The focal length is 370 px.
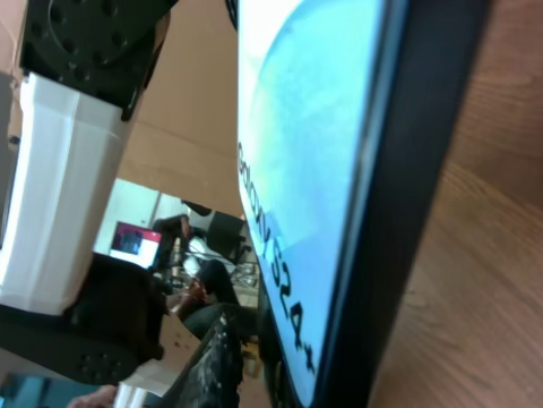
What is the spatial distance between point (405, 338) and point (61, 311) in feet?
1.280

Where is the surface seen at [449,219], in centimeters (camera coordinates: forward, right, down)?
(46.0, 22.3, 1.9)

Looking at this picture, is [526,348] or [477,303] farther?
[477,303]

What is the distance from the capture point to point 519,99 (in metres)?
0.419

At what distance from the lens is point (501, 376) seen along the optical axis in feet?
1.132

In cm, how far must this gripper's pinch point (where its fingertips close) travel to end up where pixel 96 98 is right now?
17.1

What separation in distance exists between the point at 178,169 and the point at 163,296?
2.085 ft

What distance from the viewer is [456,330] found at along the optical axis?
403 mm

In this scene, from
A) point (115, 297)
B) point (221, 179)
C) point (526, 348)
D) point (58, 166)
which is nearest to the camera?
point (58, 166)

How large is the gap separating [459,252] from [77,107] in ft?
1.363

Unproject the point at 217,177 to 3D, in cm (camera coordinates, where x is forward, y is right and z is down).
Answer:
(97.6, -14.3, -7.1)

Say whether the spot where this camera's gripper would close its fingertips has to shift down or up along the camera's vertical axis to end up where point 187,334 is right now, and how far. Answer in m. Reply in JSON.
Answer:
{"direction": "down", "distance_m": 0.100}

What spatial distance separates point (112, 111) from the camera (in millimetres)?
207

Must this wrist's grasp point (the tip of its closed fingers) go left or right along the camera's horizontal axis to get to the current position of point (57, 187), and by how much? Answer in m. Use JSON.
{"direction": "left", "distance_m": 0.133}

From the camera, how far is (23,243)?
0.800 ft

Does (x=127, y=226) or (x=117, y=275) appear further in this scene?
(x=127, y=226)

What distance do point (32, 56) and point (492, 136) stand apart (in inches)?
18.16

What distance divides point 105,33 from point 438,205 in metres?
0.440

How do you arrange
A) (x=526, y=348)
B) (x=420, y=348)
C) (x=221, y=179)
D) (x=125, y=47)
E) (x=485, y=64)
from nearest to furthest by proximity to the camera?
1. (x=125, y=47)
2. (x=526, y=348)
3. (x=420, y=348)
4. (x=485, y=64)
5. (x=221, y=179)

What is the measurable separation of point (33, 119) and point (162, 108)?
73.3 centimetres

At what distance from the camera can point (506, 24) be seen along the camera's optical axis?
47.1 centimetres

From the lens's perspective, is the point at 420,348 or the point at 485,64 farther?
the point at 485,64

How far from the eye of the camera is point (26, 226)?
238 mm

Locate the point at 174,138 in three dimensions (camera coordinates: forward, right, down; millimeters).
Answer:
(932, -246, -166)

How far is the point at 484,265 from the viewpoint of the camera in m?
0.396

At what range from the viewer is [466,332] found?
15.39 inches

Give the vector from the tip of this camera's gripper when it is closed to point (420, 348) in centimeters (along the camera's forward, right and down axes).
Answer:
(34.6, 18.0, 13.8)
